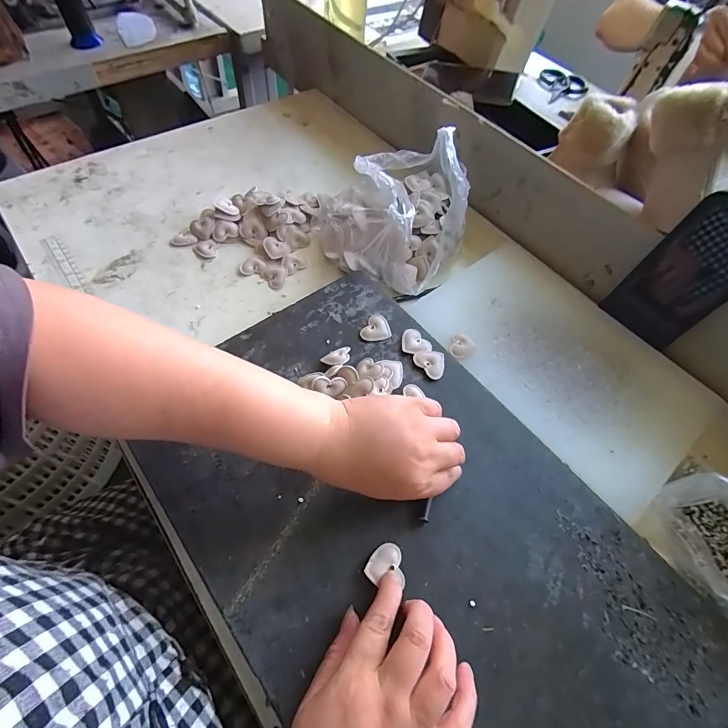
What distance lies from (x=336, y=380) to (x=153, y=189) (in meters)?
0.418

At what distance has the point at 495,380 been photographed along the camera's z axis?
0.401m

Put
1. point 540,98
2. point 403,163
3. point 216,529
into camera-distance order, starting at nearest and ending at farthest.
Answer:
point 216,529
point 403,163
point 540,98

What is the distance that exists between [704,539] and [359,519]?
1.018 ft

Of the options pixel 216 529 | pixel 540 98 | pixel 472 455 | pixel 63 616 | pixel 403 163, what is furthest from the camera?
pixel 540 98

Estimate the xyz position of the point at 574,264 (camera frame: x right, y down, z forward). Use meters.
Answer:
(0.270, -0.128, 0.501)

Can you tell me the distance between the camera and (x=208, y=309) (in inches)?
17.92

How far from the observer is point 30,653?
16.2 centimetres

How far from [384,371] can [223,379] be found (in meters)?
0.169

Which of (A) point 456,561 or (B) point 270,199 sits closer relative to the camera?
(A) point 456,561

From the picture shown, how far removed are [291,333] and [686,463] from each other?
0.404m

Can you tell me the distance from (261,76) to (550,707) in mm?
1465

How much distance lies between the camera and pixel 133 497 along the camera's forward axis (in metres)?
0.451

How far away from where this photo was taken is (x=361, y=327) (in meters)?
0.421

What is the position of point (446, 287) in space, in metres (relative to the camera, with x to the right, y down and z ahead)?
(0.098, -0.091, 0.464)

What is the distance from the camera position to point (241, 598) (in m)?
0.290

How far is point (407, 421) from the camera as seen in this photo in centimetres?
28.0

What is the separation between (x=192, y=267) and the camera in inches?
19.04

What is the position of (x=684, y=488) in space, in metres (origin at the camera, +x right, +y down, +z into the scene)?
(0.278, 0.108, 0.338)

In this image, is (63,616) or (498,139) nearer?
(63,616)

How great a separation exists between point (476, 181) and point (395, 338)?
30.0 cm

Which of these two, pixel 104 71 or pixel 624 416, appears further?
pixel 104 71

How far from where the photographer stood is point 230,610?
0.936 feet
